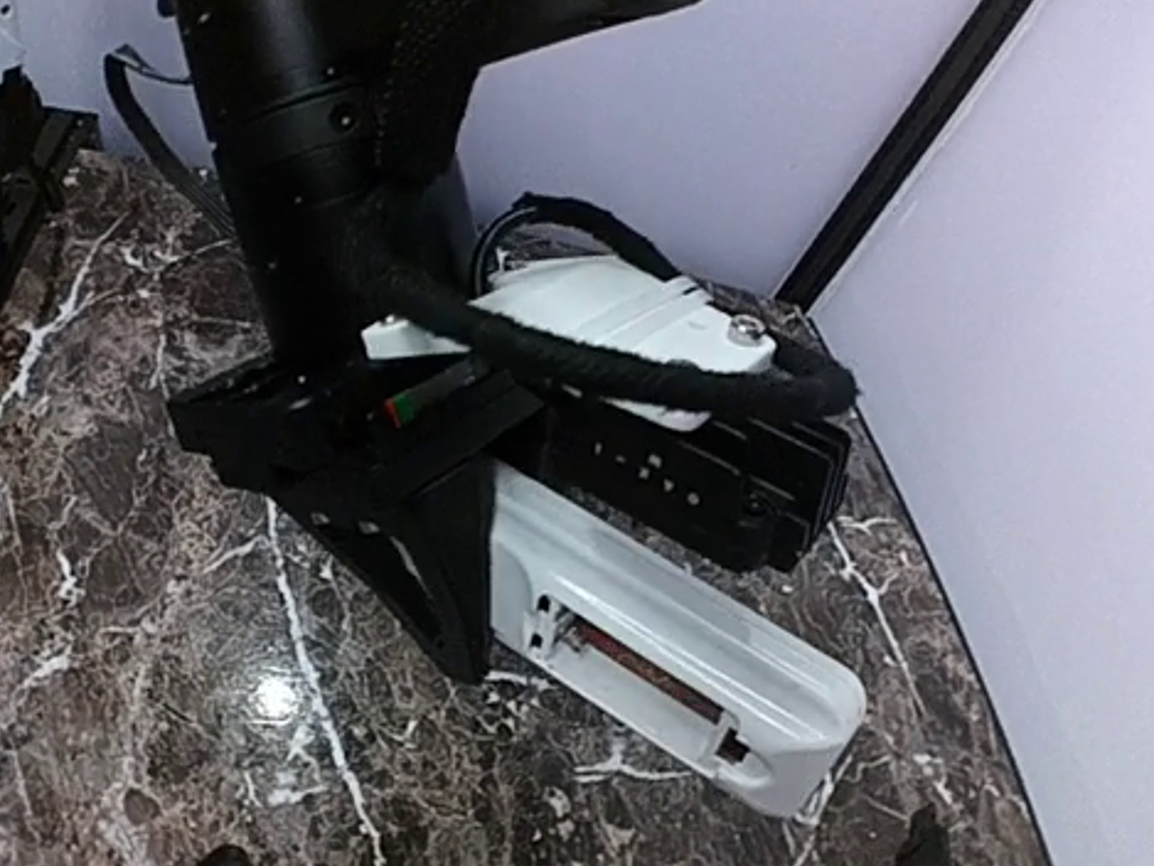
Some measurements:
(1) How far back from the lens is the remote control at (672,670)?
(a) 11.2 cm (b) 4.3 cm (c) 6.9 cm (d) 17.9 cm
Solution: (d) 17.9 cm
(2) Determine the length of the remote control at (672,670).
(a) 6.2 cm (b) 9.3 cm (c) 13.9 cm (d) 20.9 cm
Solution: (b) 9.3 cm
